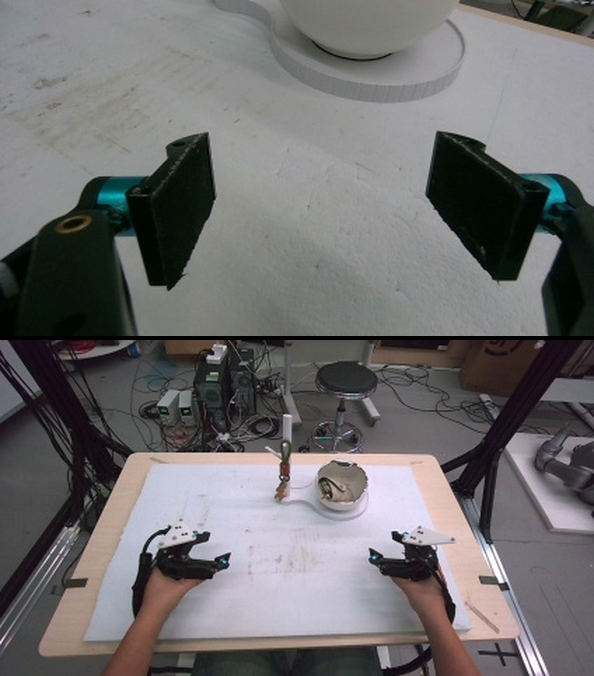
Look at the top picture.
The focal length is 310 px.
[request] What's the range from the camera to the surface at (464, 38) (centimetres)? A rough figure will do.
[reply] roughly 26 cm
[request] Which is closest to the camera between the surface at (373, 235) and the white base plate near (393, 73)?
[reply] the surface at (373, 235)
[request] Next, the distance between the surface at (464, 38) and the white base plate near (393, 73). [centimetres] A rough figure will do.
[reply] roughly 9 cm
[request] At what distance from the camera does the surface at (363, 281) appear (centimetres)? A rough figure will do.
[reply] roughly 14 cm
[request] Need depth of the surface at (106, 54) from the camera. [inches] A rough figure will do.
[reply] roughly 10 in
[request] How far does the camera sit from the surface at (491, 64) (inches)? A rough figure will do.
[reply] roughly 10 in
